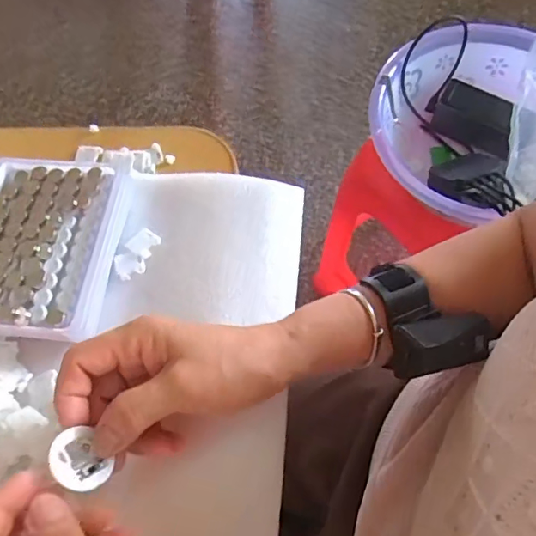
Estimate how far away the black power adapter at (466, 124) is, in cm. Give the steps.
Endpoints: (429, 112), (509, 146)
Physical span ≈ 11.9 cm
Apparent span = √((509 − 429)² + (146 − 112)²) = 87 px
Focal length ≈ 500 px
Depth = focal length × physical span ÷ apparent span = 500 × 11.9 ÷ 87 = 68.4 cm
